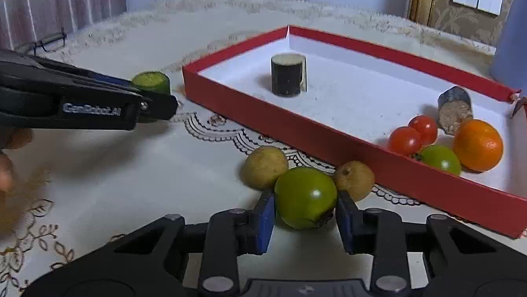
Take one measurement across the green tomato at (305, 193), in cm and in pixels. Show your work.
Real size ≈ 3.0 cm
Endpoints: (305, 167), (305, 228)
Size in the image = 228 - 167 = 61 px
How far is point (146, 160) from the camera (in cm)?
19.9
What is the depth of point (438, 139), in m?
0.244
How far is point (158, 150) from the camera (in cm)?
21.0
